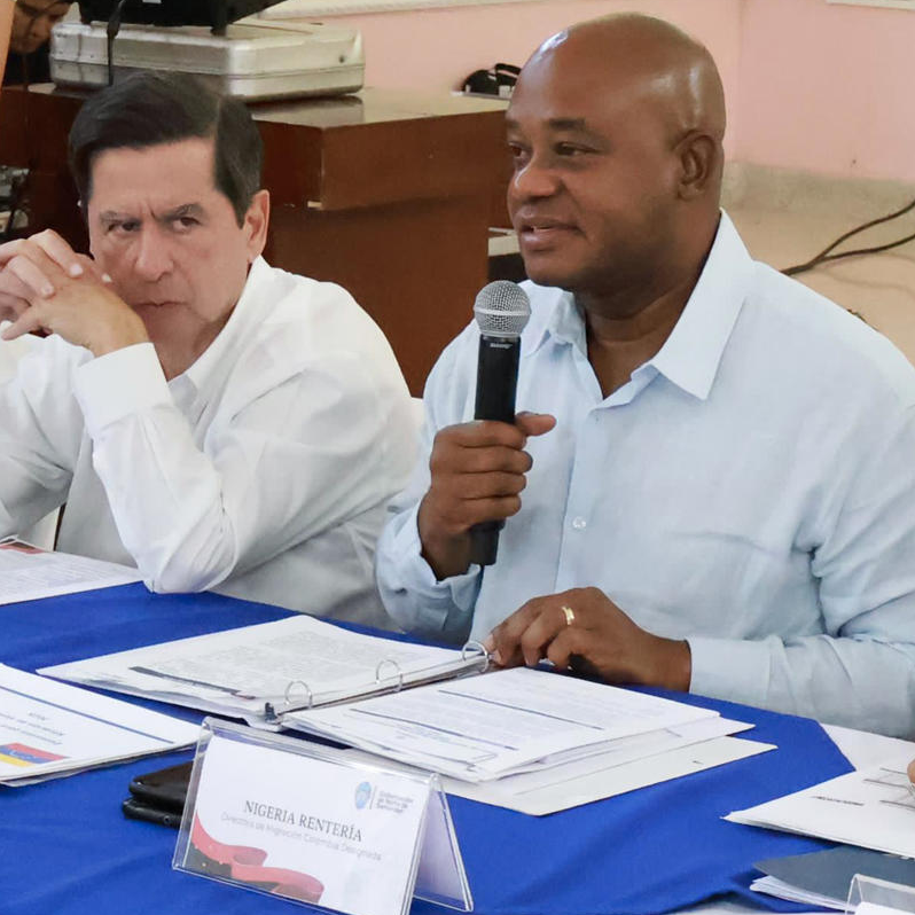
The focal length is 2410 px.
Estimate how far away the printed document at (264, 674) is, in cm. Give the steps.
Edge pixels: (45, 671), (485, 660)
True span across the line of sight ~ 35.8 cm
Span in the image = sqrt((485 - 45)**2 + (671 - 660)**2) = 440 px
Depth = focal length * true span / span in the image = 2410 * 35.8 / 440 = 196.1 cm
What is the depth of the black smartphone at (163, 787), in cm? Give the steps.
Edge pixels: (127, 790), (188, 790)
True span across the line of sight ~ 4.1 cm
Span in the image = 188 - 127 = 61 px
Depth = focal length * true span / span in the image = 2410 * 4.1 / 61 = 162.0 cm
